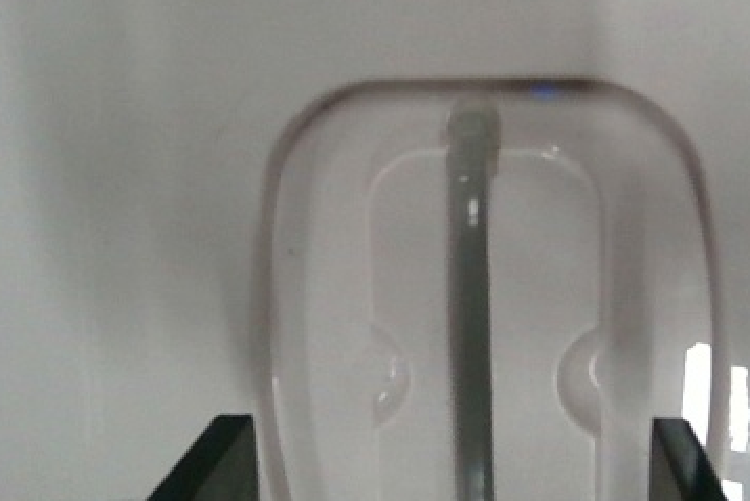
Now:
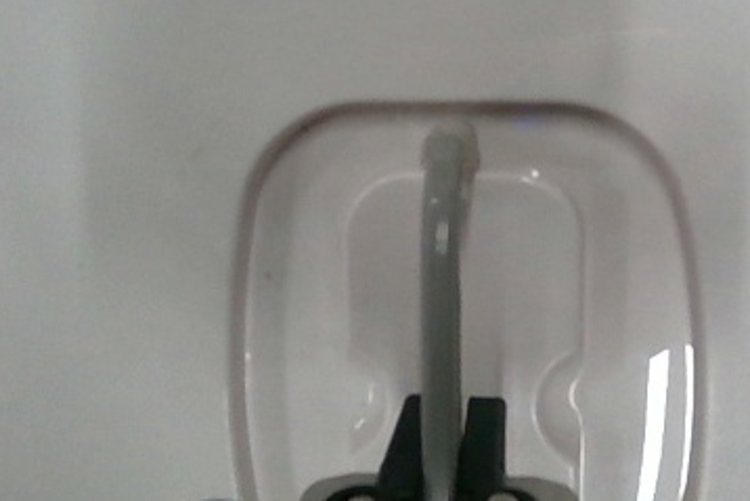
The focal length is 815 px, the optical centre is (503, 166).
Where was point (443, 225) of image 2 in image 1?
moved
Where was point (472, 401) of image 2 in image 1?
moved
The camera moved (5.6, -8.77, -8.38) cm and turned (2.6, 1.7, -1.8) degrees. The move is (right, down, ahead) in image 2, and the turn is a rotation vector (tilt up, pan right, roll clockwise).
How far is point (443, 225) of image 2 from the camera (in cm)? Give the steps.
In image 1: it moved, so can't triangulate
Estimated depth ~ 14.9 cm
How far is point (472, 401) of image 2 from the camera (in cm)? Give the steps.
In image 1: it moved, so can't triangulate
Estimated depth ~ 14.7 cm
